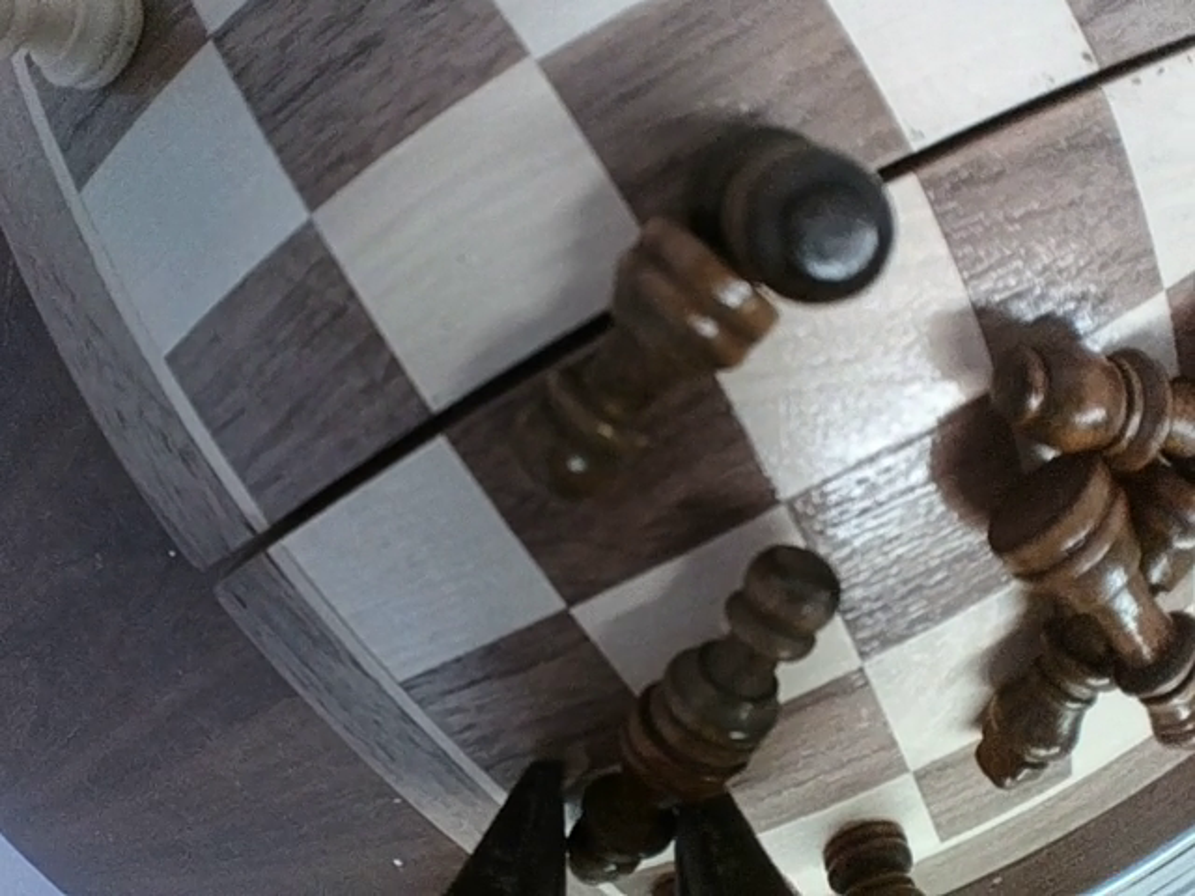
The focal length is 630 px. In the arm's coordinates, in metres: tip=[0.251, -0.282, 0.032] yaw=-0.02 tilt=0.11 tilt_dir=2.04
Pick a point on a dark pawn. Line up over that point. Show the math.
Dark pawn: at (794, 213)
Spot straight below the gripper: (621, 791)
Gap right in the picture ≈ 0.013 m
Gap up in the picture ≈ 0.083 m
Picture right, in the arm's axes = (cos(yaw), sin(yaw)) = (cos(-0.02), sin(-0.02)) = (1.000, -0.020)
Picture up, in the arm's axes = (-sin(yaw), cos(yaw)) = (0.020, 1.000)
Move = gap right · picture right + gap up · picture up = 0.013 · (1.000, -0.020) + 0.083 · (0.020, 1.000) = (0.015, 0.083) m
New position = tip + move = (0.251, -0.282) + (0.015, 0.083) = (0.266, -0.199) m
Distance to move = √(0.015² + 0.083²) = 0.084 m
Already lined up (within 0.02 m)? 0.084 ≥ 0.02, so no
